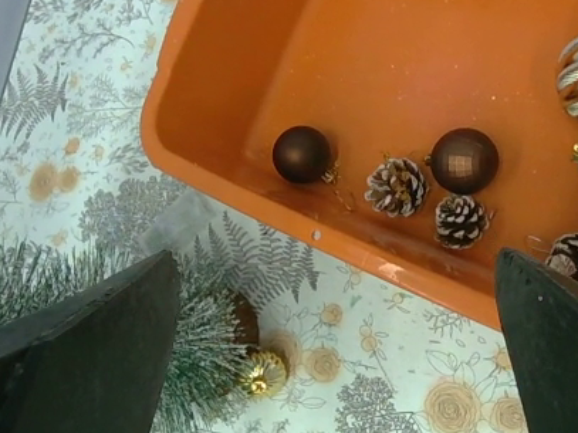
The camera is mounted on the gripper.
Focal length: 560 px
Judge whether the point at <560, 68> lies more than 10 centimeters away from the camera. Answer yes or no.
yes
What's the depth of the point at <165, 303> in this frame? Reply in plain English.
Looks like 14.1 centimeters.
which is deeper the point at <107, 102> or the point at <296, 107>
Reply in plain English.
The point at <107, 102> lies farther out.
